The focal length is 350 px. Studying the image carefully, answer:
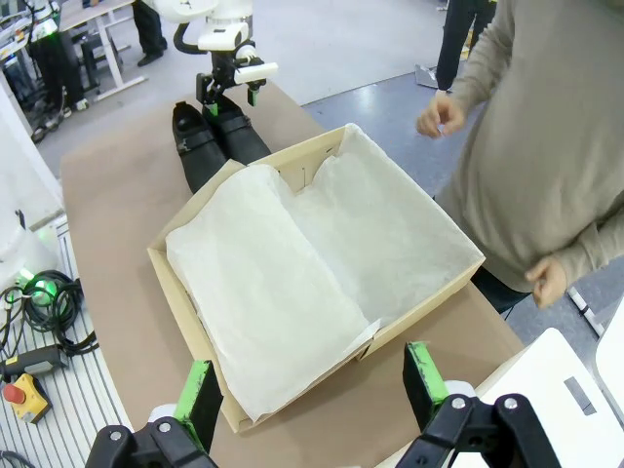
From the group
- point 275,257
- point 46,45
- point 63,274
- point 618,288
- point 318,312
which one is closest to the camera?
point 318,312

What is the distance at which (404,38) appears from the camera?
10.096 ft

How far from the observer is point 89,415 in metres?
0.539

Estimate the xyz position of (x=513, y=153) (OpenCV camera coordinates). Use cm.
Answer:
(33.7, -14.7, 51.7)

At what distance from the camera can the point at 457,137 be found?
2227 mm

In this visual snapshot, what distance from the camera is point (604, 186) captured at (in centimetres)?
40.2

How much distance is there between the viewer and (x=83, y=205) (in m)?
0.654

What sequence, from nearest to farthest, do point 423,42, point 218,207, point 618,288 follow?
point 218,207, point 618,288, point 423,42

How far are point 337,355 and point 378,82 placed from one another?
2.619m

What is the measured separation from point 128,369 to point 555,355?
0.626m

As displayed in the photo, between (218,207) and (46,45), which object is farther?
(46,45)

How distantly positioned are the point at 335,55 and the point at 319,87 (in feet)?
1.895

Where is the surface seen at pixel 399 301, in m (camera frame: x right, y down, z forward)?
(0.140, 0.098, 0.558)

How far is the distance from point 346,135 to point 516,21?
0.368 meters

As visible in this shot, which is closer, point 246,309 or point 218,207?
point 246,309

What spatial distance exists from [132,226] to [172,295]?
0.206 m

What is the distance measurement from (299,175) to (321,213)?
7.9 cm

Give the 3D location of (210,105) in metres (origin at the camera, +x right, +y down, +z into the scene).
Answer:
(-0.205, -0.270, 0.653)

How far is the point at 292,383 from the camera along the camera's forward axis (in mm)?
423

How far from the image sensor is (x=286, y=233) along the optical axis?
1.591ft

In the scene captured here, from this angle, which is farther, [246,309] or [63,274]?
[63,274]

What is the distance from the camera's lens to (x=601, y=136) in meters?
0.361

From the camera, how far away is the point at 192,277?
0.531 meters
